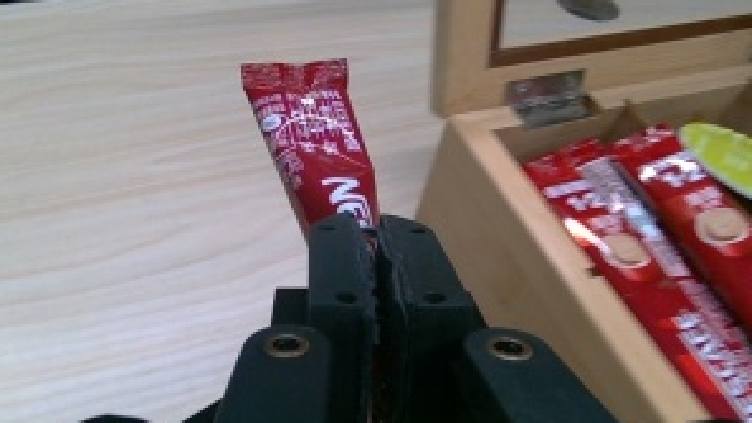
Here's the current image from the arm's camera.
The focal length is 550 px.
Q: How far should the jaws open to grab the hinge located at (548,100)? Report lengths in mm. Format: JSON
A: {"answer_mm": 20}
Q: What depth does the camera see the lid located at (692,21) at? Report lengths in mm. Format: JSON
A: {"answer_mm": 239}
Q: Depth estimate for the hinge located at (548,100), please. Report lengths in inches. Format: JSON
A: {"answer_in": 8.8}
